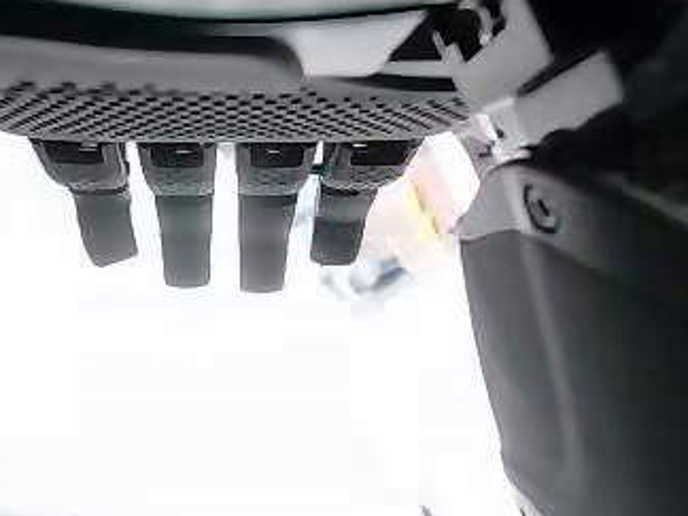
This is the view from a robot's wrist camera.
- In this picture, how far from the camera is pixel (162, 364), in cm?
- ~42.9 centimetres.
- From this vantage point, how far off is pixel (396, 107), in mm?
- ~81 millimetres.
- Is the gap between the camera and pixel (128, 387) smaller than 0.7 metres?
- Yes.
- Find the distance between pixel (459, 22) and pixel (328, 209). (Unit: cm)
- ~10.1 centimetres.
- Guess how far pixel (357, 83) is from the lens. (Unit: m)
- ~0.074 metres.
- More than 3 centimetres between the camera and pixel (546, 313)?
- Yes.
